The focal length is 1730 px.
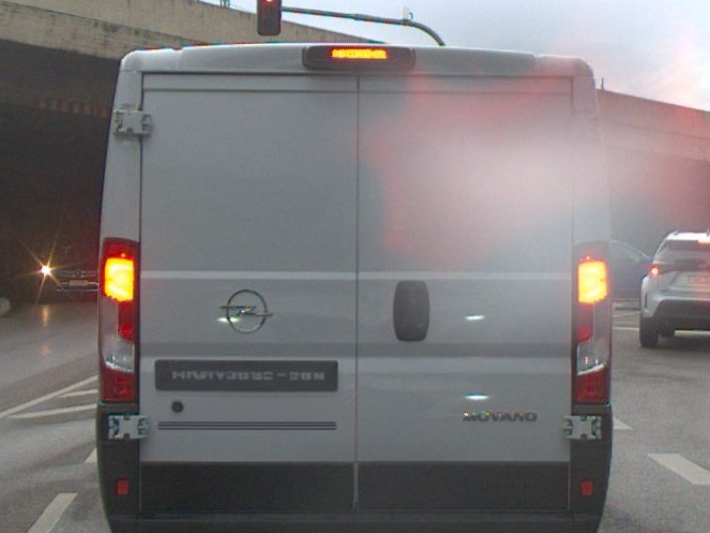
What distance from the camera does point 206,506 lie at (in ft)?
21.6

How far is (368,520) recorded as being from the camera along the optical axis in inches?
260

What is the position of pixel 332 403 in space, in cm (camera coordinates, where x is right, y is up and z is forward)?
(-9, -50, 669)

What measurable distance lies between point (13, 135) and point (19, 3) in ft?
38.3

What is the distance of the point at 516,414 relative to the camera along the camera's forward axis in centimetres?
665

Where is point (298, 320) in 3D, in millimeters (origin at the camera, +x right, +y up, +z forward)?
(-216, -197, 6669)

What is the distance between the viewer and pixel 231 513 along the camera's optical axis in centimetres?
660

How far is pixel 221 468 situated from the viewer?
6.62 metres

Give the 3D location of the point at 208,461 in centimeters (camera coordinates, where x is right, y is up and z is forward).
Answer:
(-56, -71, 666)

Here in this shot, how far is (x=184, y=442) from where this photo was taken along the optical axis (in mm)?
6660

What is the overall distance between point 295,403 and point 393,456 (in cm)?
42

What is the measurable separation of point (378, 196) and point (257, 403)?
89 centimetres

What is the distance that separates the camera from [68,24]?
39294 millimetres

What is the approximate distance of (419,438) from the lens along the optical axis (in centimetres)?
667

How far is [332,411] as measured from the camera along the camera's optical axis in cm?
665
